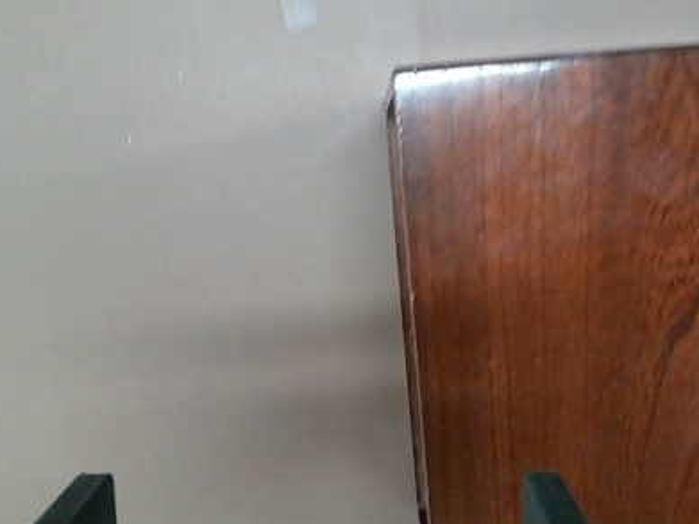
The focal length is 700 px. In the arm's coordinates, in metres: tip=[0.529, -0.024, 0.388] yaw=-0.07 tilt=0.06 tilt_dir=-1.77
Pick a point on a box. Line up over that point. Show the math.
Box: pixel (662, 335)
Spot straight below the gripper: (356, 243)
Gap right in the image ≈ 0.160 m
Gap up in the image ≈ -0.017 m
Image right, in the arm's axes = (cos(yaw), sin(yaw)) = (cos(-0.07), sin(-0.07)) = (0.998, -0.070)
Image up, in the arm's axes = (-sin(yaw), cos(yaw)) = (0.070, 0.998)
Move = gap right · image right + gap up · image up = 0.160 · (0.998, -0.070) + (-0.017) · (0.070, 0.998) = (0.158, -0.028) m
Target = tip + move = (0.529, -0.024) + (0.158, -0.028) = (0.687, -0.052) m
Length of the move = √(0.158² + (-0.028)²) = 0.160 m
Lined up already (within 0.02 m)? 0.160 ≥ 0.02, so no
